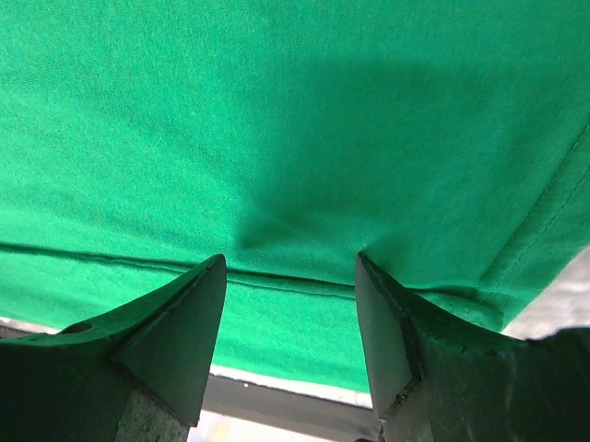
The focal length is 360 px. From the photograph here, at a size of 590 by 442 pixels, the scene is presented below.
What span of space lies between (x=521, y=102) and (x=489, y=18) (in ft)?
0.08

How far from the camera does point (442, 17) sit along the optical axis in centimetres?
8.2

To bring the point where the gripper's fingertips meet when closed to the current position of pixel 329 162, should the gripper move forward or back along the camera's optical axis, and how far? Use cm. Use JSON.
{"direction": "back", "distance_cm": 3.3}

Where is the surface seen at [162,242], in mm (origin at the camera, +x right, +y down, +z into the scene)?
(-63, 11, 162)

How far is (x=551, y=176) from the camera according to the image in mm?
105

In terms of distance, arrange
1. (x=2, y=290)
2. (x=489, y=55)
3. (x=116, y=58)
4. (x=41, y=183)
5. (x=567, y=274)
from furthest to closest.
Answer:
(x=2, y=290)
(x=41, y=183)
(x=567, y=274)
(x=116, y=58)
(x=489, y=55)

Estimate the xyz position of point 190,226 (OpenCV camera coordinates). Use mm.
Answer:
(-47, 3, 152)

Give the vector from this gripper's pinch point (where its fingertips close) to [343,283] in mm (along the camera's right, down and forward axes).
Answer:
(23, 9, 9)

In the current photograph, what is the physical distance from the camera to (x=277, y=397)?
0.32 metres

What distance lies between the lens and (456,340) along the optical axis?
6.7 cm

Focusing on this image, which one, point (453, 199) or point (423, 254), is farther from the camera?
point (423, 254)

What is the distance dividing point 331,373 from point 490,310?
115mm

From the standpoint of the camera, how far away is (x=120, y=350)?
0.212ft

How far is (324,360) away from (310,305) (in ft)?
0.20

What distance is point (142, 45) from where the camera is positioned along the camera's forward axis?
10.3 cm

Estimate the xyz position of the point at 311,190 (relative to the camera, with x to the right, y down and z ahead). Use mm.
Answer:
(3, -10, 126)

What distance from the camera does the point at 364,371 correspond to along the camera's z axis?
0.708 ft

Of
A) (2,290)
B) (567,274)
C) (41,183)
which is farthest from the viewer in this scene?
(2,290)

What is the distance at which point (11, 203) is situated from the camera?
0.16m

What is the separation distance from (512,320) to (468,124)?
0.10m

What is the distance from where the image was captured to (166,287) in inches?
4.17

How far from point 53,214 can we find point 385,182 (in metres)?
0.15

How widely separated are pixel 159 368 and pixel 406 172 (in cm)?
8.7

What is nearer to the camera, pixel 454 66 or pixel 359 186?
pixel 454 66

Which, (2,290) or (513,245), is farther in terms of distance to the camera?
(2,290)

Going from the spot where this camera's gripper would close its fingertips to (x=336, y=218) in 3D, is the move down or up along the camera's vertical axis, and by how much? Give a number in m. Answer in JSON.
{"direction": "up", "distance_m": 0.019}

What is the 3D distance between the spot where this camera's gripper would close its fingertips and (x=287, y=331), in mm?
63
